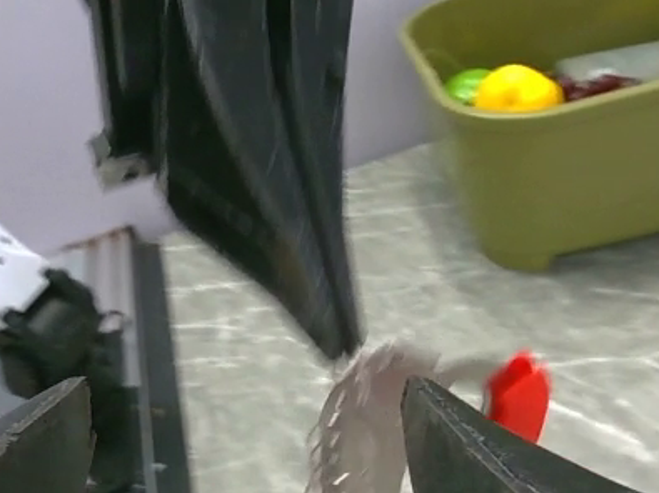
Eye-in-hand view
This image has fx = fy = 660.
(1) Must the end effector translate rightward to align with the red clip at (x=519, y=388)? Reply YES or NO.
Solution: YES.
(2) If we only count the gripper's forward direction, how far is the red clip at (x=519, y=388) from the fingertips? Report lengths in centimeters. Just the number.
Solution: 5
